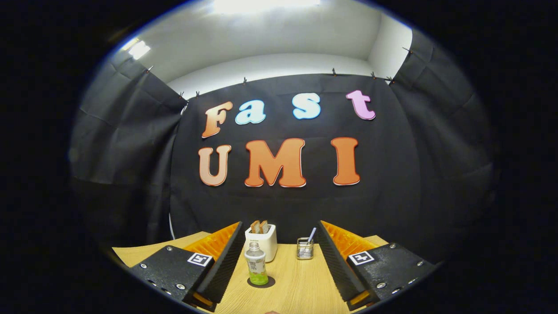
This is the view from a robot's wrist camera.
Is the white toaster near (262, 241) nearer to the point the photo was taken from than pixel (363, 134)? Yes
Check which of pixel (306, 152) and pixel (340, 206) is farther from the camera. pixel (306, 152)
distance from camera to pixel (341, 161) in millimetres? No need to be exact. 665
